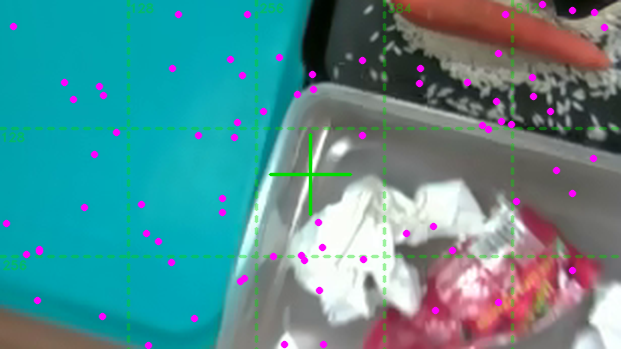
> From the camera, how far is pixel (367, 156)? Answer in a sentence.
The range from the camera to pixel (367, 156) is 42.0 cm.
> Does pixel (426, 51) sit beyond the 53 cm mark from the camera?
Nope
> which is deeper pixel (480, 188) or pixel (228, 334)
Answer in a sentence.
Between pixel (480, 188) and pixel (228, 334), the more distant from the lens is pixel (480, 188).
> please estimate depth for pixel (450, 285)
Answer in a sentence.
Pixel (450, 285) sits 40.5 cm from the camera.
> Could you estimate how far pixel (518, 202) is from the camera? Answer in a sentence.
The estimated depth of pixel (518, 202) from the camera is 40.8 cm.
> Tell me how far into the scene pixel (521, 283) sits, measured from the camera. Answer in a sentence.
The camera sees pixel (521, 283) at a depth of 39.4 cm.
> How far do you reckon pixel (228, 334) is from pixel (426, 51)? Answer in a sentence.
The estimated distance from pixel (426, 51) to pixel (228, 334) is 21.1 cm.
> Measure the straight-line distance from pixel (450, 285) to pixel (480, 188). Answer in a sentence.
The distance from pixel (450, 285) to pixel (480, 188) is 6.1 cm.
